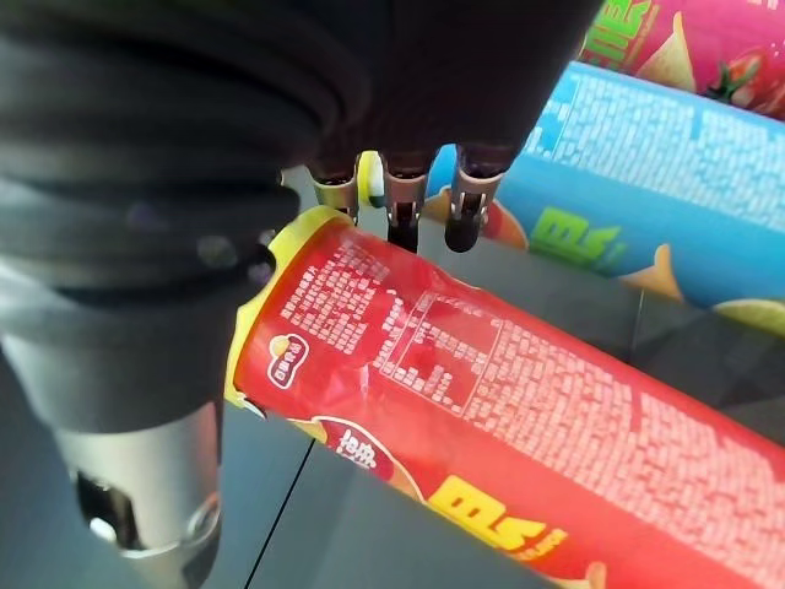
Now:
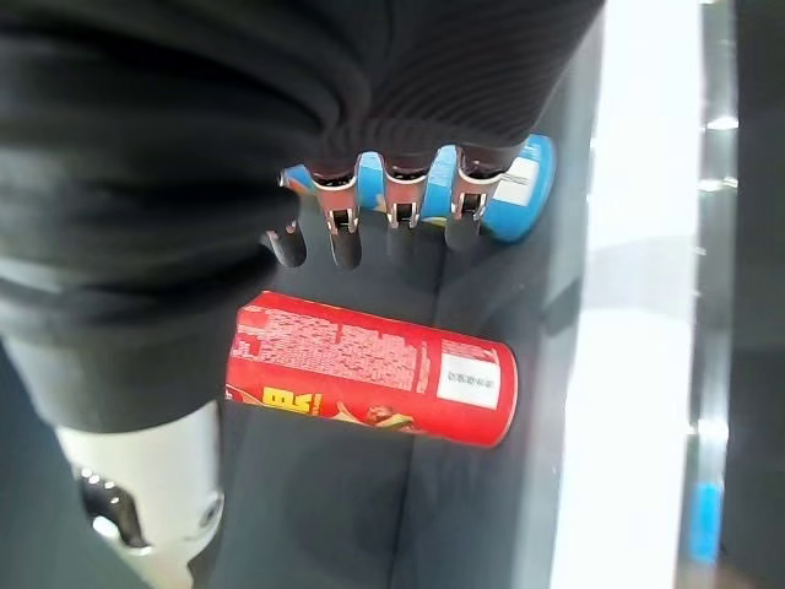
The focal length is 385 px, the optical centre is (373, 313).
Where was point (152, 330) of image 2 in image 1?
on the gripper
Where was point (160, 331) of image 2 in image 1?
on the gripper
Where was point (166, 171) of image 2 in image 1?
on the gripper
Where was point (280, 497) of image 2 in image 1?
out of view
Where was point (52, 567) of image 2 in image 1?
out of view
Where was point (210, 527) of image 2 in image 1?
on the gripper
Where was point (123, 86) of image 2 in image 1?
on the gripper
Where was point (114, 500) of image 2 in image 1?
on the gripper
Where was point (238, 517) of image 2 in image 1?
out of view
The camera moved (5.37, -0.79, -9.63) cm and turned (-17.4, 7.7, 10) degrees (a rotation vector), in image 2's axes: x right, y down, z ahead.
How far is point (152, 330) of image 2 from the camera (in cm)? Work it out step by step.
Match in image 1: it moves with the camera, so can't triangulate
Estimated depth ≈ 4.8 cm
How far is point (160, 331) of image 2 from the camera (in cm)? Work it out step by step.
Match in image 1: it moves with the camera, so can't triangulate
Estimated depth ≈ 4.9 cm
